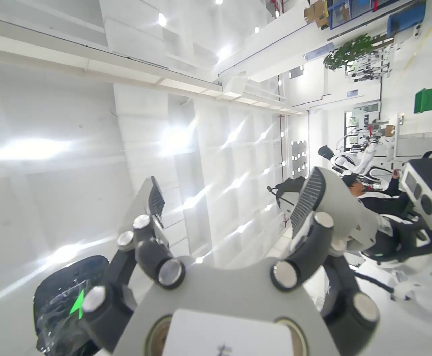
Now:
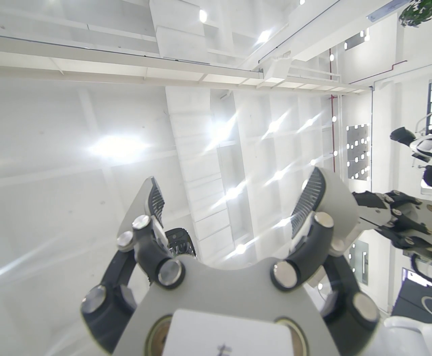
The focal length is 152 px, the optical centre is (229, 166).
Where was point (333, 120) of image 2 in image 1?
[281, 135]
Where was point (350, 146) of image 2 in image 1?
[294, 158]
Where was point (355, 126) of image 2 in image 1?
[298, 142]
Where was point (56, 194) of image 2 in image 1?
out of view
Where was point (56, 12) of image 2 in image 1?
out of view
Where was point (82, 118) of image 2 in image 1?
out of view
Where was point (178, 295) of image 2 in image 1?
on the gripper
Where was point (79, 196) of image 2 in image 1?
out of view
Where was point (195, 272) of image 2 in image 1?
on the gripper
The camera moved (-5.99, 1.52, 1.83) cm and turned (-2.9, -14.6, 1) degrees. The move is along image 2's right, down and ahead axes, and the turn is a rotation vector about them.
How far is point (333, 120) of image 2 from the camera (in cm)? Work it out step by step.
Match in image 1: (281, 135)
Lens distortion: small
Corrected for the turn = (281, 135) rotated by (2.9, 14.6, -1) degrees = (330, 121)
Shift in x = 330 − 333 = -3 px, too small to triangulate
Depth ≈ 546.5 cm
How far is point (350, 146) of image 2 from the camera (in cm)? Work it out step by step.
Match in image 1: (294, 158)
Lens distortion: small
Corrected for the turn = (294, 158) rotated by (2.9, 14.6, -1) degrees = (347, 147)
Shift in x = 347 − 350 = -3 px, too small to triangulate
Depth ≈ 551.3 cm
